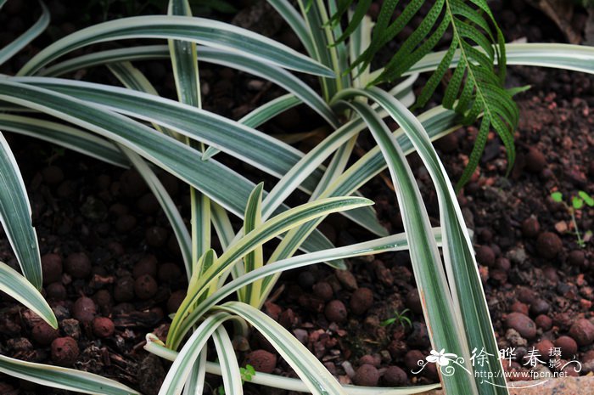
[INFO] camera proximity the strap-shaped leaf at 181,33 vs the point at 261,14: the strap-shaped leaf at 181,33
[INFO] distance the clump of leaves at 574,208 to the strap-shaped leaf at 181,33: 41 centimetres
[INFO] depth of the clump of leaves at 574,208: 91 centimetres
[INFO] the point at 504,282 distance from viewpoint: 85 centimetres
